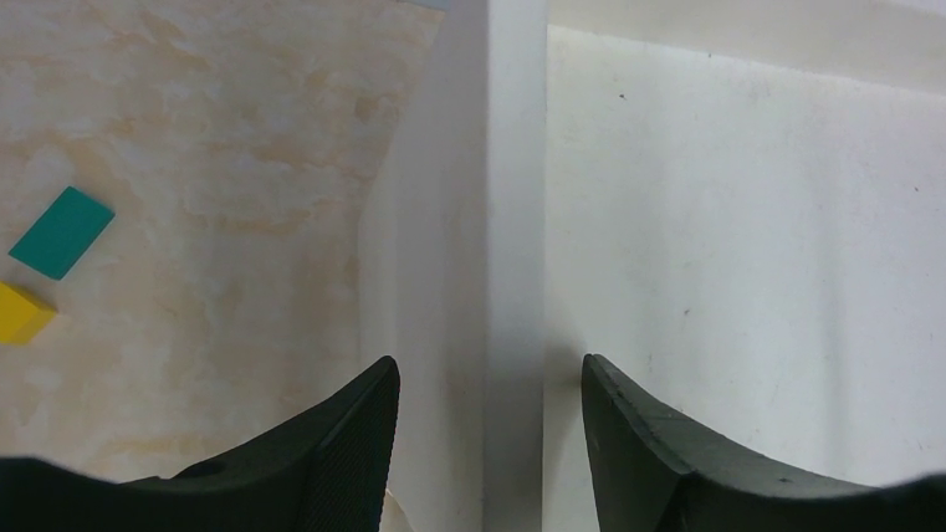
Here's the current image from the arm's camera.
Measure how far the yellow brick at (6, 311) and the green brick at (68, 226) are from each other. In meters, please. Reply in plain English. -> Roughly 0.057 metres.
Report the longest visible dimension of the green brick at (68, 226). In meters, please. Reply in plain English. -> About 0.050 metres, I think.
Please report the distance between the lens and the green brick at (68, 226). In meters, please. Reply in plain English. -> Depth: 0.310 metres.
